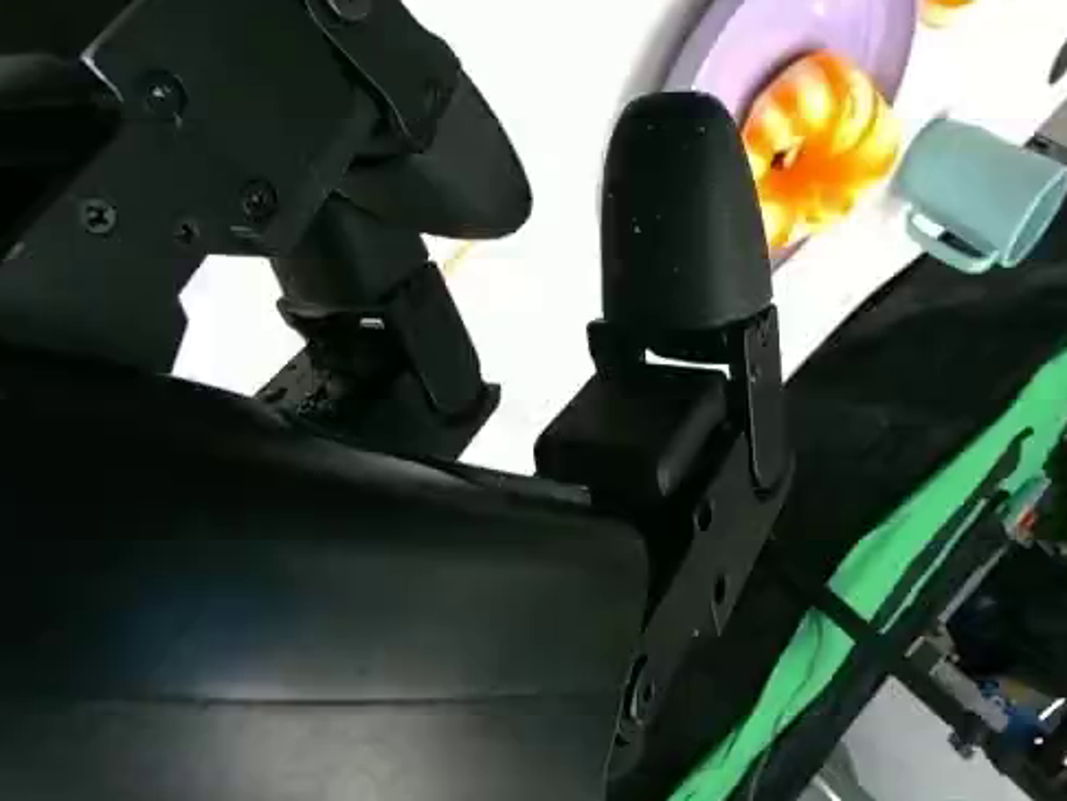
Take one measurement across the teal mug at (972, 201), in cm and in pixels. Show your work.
Real size: about 9.2 cm
Endpoints: (945, 261), (1001, 140)
Apparent size = sqrt((1001 - 945)^2 + (261 - 140)^2) = 133 px
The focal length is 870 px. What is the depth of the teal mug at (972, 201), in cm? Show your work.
Distance from the camera = focal length * real size / apparent size = 870 * 9.2 / 133 = 60.2 cm
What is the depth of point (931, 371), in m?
0.986
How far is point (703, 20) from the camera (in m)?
0.325
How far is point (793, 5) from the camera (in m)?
0.385
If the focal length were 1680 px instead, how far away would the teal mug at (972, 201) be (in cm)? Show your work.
Distance from the camera = focal length * real size / apparent size = 1680 * 9.2 / 133 = 116.2 cm
